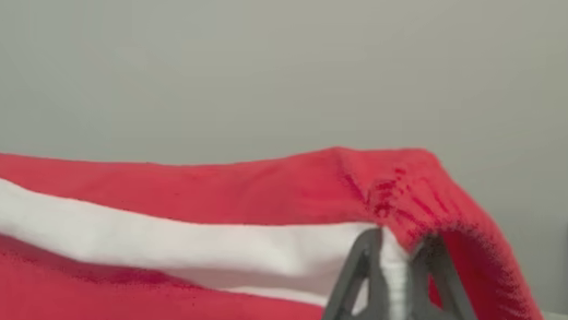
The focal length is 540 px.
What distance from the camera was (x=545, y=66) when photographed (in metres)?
0.362

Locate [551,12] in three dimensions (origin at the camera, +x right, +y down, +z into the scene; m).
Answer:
(0.179, -0.101, 0.342)

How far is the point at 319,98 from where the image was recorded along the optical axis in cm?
47.2

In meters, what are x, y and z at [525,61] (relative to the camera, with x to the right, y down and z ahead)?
(0.174, -0.072, 0.368)

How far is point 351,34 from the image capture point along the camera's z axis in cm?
42.5

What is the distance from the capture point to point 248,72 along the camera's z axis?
1.618ft

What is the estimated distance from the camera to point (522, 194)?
42.8 cm

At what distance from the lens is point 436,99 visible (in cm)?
41.9

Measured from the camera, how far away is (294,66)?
0.467 meters

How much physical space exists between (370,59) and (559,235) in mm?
223

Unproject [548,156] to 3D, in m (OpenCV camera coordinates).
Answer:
(0.210, -0.004, 0.398)

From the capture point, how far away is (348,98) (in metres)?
0.458

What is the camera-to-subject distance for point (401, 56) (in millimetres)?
415

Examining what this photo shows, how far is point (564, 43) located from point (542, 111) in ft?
0.184
